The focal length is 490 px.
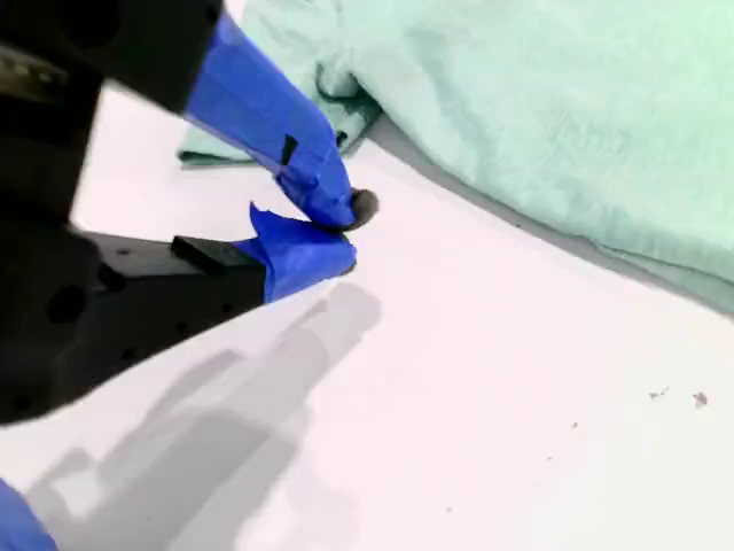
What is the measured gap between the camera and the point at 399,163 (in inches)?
7.68

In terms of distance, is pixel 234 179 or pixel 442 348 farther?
pixel 234 179

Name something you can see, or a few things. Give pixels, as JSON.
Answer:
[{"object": "tshirt", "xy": [551, 103]}]

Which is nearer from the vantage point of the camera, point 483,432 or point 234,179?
point 483,432

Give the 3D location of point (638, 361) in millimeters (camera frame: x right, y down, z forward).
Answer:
(63, 27, 128)

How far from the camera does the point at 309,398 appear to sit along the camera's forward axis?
0.460ft

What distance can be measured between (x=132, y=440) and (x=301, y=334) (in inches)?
2.18

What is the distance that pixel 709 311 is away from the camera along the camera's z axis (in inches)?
5.24

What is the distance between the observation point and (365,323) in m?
0.153

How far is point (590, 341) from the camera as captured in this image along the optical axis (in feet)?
0.441

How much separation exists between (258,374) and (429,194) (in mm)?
90

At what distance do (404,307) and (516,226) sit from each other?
4.8 cm

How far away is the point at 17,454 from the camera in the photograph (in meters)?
0.148

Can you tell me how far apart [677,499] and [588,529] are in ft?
0.066

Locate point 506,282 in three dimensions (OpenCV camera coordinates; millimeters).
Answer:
(35, 6, 151)

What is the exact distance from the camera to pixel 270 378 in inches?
5.78

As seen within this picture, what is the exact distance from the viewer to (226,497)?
0.127m

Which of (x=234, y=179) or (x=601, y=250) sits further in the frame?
(x=234, y=179)
